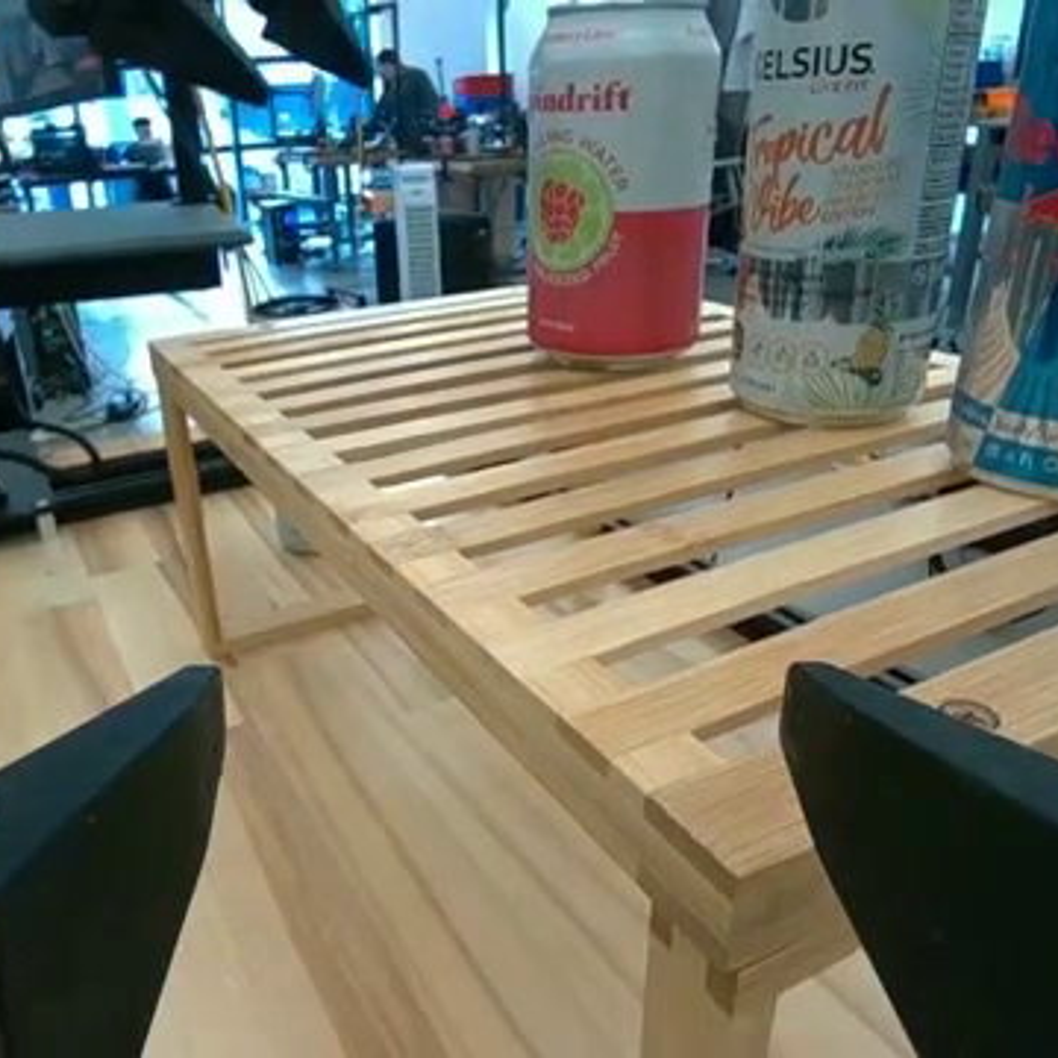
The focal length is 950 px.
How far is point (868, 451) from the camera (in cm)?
26.4
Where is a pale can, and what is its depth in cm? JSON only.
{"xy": [859, 63], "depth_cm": 23.7}
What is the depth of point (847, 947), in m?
0.143
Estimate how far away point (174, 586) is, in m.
0.586
